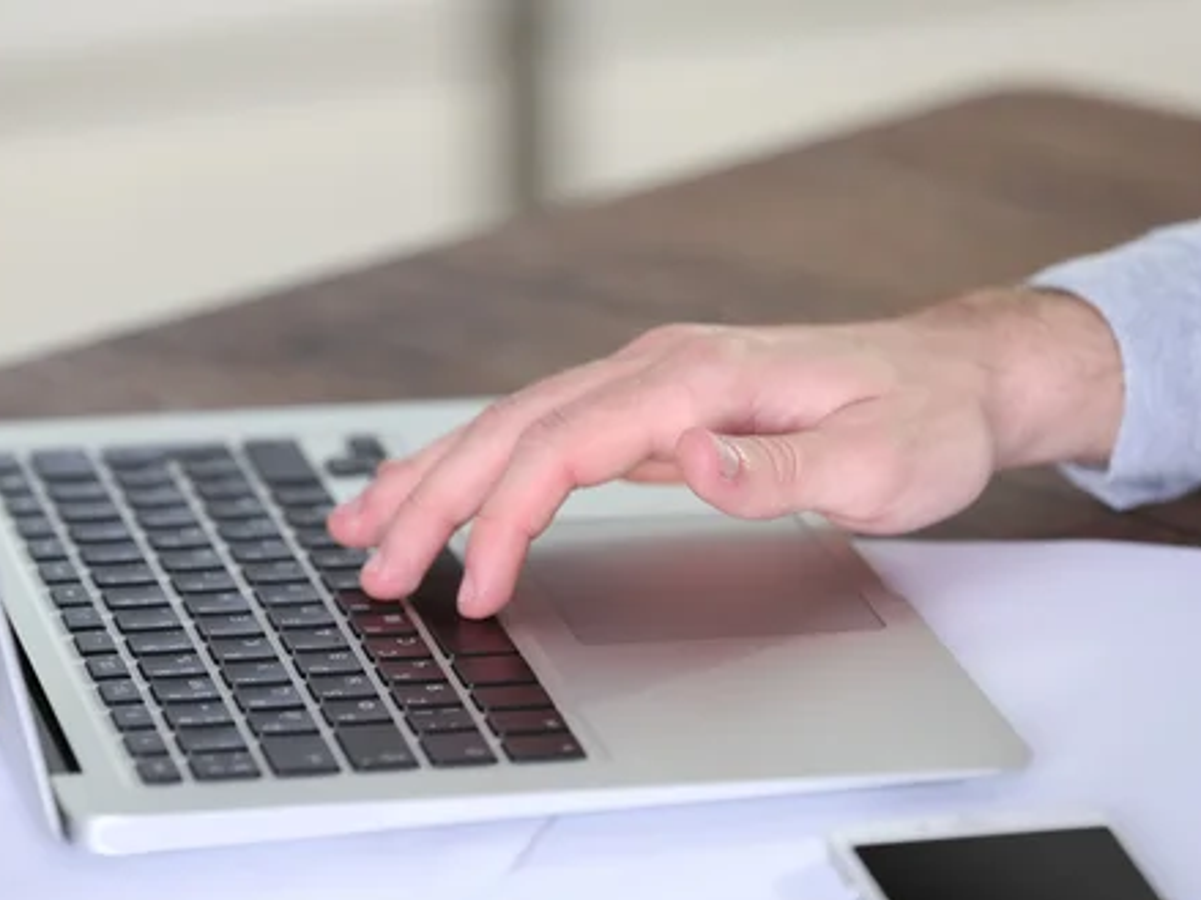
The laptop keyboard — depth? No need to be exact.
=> about 96 centimeters
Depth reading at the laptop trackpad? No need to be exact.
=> about 100 centimeters
